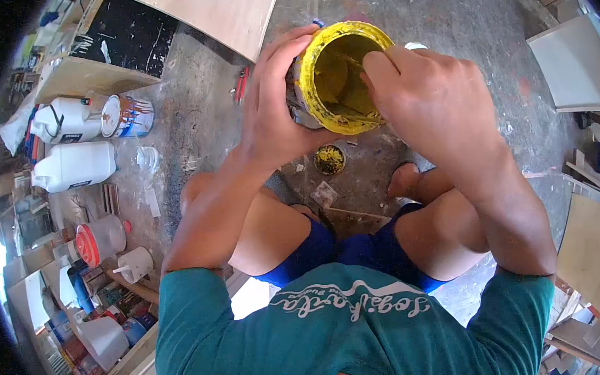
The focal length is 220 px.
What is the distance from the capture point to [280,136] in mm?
212

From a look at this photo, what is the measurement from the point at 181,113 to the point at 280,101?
1.585 feet

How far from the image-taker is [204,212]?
0.936ft

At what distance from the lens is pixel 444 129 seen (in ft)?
0.396

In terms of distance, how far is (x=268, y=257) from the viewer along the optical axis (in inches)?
16.49

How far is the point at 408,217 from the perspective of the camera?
408 millimetres

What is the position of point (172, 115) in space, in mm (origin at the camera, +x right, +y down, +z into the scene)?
(-339, -191, 480)

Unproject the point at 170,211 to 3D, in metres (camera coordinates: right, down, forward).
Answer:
(-0.360, 0.062, 0.525)

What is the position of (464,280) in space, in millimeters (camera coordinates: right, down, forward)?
(707, 396, 679)

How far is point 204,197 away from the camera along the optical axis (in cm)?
28.3

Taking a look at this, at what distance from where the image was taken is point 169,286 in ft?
0.830

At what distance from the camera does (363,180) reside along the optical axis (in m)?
0.707

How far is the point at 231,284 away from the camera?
637mm
